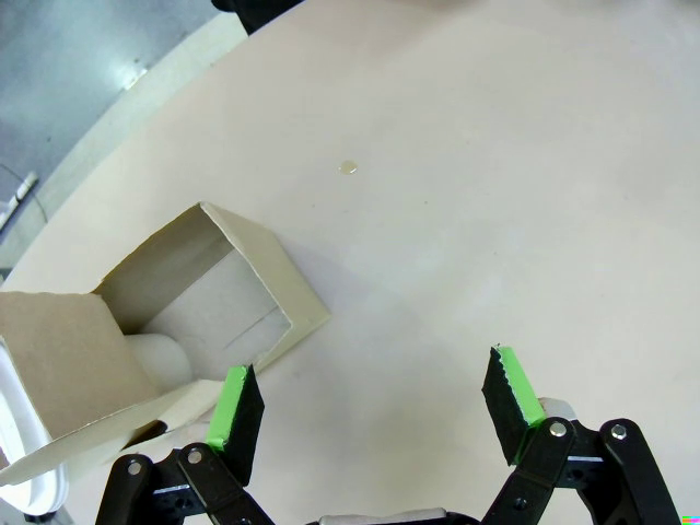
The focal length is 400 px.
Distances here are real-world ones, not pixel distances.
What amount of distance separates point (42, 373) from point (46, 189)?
1.93 meters

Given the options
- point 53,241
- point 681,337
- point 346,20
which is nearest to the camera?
point 681,337

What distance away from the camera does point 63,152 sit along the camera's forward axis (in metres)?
1.48

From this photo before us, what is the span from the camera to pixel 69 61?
1.57 m

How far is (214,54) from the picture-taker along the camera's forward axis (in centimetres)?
137.0

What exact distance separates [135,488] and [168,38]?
189.9 cm

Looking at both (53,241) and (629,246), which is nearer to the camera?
(629,246)

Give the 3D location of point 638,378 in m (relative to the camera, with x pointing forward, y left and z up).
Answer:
(0.231, -0.214, -0.082)

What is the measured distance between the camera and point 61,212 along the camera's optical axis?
33.7cm

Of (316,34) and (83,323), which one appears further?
(316,34)

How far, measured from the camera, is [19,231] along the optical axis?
58.71 inches

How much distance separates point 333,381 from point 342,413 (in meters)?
0.03

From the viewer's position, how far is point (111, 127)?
1435mm

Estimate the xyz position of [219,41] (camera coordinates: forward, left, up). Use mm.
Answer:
(1377, 534, 930)

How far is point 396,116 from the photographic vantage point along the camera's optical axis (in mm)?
285

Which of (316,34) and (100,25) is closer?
(316,34)

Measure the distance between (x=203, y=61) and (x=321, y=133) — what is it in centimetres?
142.3

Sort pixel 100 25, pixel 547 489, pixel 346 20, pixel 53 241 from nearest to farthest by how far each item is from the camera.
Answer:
pixel 547 489 → pixel 346 20 → pixel 53 241 → pixel 100 25

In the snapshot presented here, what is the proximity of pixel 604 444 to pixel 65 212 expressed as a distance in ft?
1.50

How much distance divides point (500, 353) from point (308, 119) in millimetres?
239

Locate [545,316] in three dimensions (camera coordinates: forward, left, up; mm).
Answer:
(250, -135, -33)

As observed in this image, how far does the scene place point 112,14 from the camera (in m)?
1.56

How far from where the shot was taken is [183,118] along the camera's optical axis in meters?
0.32
